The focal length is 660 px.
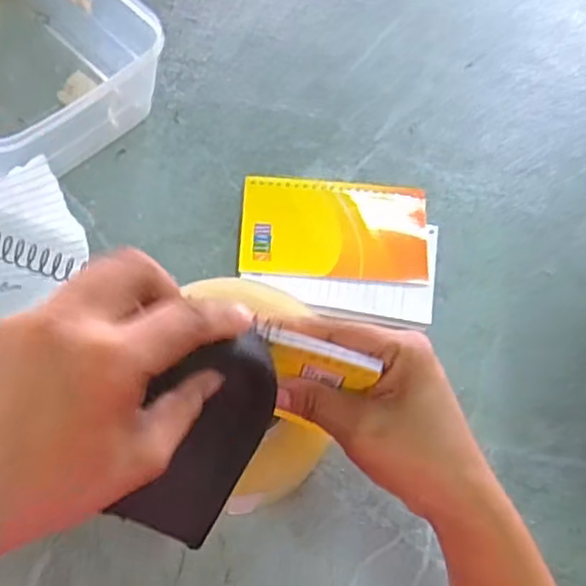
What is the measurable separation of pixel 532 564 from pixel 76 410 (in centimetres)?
21.0

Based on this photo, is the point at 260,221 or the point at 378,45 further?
the point at 378,45

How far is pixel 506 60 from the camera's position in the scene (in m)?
0.60

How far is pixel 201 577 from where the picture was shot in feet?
1.16

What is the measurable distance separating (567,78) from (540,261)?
188mm

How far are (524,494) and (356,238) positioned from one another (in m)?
0.20

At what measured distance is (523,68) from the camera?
59.6cm

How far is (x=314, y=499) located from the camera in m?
0.39

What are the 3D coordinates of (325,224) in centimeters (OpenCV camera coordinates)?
(2.2, -4.7, 48.0)

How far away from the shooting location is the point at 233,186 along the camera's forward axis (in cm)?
49.8

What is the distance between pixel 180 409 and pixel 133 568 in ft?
0.53

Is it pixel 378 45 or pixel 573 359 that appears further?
pixel 378 45

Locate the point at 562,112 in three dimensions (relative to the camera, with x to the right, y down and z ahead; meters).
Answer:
(0.212, -0.140, 0.573)

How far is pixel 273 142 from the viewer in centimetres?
52.6

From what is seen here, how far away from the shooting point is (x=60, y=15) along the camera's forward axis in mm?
553

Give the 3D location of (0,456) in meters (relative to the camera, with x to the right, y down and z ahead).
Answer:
(-0.094, 0.053, 0.198)

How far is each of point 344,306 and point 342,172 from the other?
0.387 feet

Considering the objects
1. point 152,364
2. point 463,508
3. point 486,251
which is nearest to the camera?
point 152,364

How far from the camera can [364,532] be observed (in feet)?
1.25

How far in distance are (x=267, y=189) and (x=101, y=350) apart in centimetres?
30.1

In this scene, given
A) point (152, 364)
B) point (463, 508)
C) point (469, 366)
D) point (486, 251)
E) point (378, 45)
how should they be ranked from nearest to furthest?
point (152, 364) < point (463, 508) < point (469, 366) < point (486, 251) < point (378, 45)

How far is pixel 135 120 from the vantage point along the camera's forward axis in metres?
0.52
